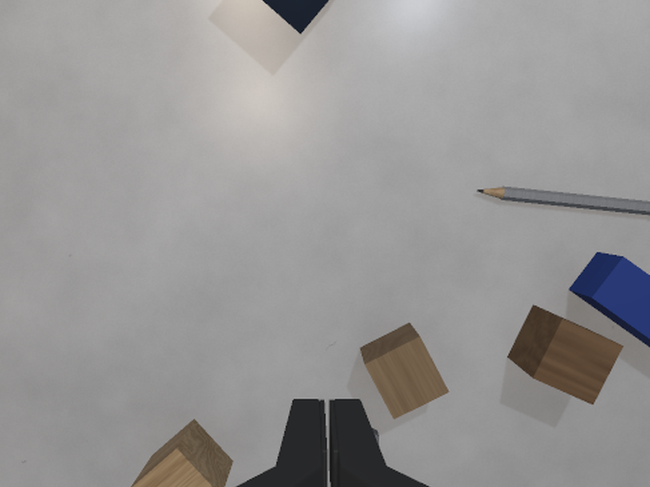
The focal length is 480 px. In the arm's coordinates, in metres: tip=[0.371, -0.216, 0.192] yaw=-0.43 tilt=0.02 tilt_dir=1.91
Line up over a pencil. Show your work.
Pencil: pixel (569, 199)
Going straight down, the gripper lands at: (323, 308)
Gap right in the image ≈ 0.123 m
Gap up in the image ≈ 0.058 m
Image right, in the arm's axes = (cos(yaw), sin(yaw)) = (cos(-0.43), sin(-0.43)) = (0.909, -0.417)
Image up, in the arm's axes = (-sin(yaw), cos(yaw)) = (0.417, 0.909)
Move = gap right × image right + gap up × image up = 0.123 × (0.909, -0.417) + 0.058 × (0.417, 0.909) = (0.136, 0.001) m
Goal = tip + move = (0.371, -0.216) + (0.136, 0.001) = (0.507, -0.215) m
Length of the move = √(0.136² + 0.001²) = 0.136 m
Lined up to begin with (within 0.02 m)? 0.136 ≥ 0.02, so no
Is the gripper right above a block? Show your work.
Block: pixel (403, 370)
Going straight down, the gripper lands at: (323, 308)
Gap right in the image ≈ 0.038 m
Gap up in the image ≈ -0.023 m
Image right, in the arm's axes = (cos(yaw), sin(yaw)) = (cos(-0.43), sin(-0.43)) = (0.909, -0.417)
Image up, in the arm's axes = (-sin(yaw), cos(yaw)) = (0.417, 0.909)
Move = gap right × image right + gap up × image up = 0.038 × (0.909, -0.417) + (-0.023) × (0.417, 0.909) = (0.025, -0.037) m
Goal = tip + move = (0.371, -0.216) + (0.025, -0.037) = (0.396, -0.253) m
Length of the move = √(0.025² + (-0.037)²) = 0.045 m
Lined up (within 0.02 m)? 0.045 ≥ 0.02, so no
